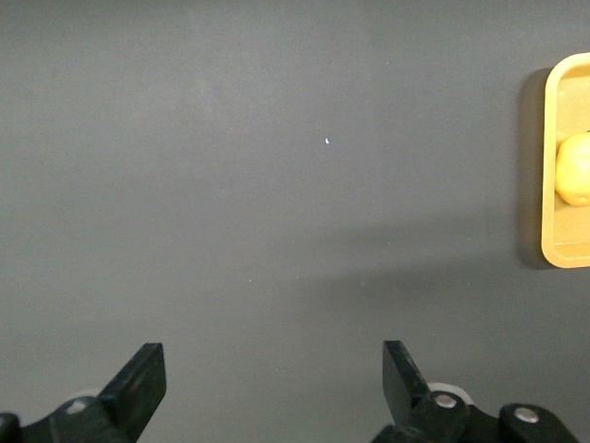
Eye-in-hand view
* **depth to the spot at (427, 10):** 45.7 centimeters
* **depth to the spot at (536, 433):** 8.9 centimeters
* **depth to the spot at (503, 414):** 9.7 centimeters
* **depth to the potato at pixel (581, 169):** 44.0 centimeters
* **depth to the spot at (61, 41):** 48.0 centimeters
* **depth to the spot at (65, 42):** 48.0 centimeters
